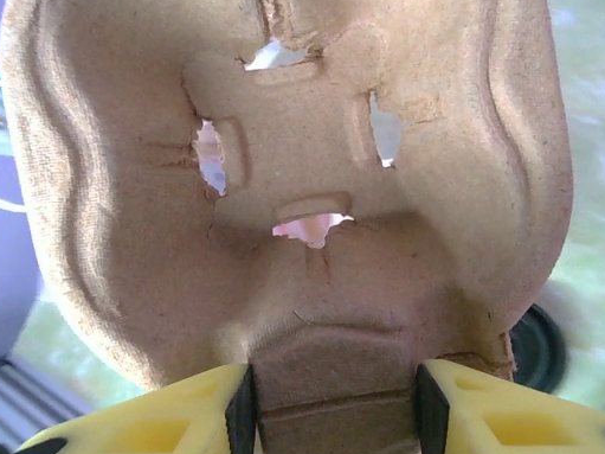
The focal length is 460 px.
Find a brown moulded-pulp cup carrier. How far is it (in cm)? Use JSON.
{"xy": [419, 225], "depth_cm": 10.9}
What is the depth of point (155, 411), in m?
0.071
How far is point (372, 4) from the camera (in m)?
0.098
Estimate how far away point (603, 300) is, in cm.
38.6
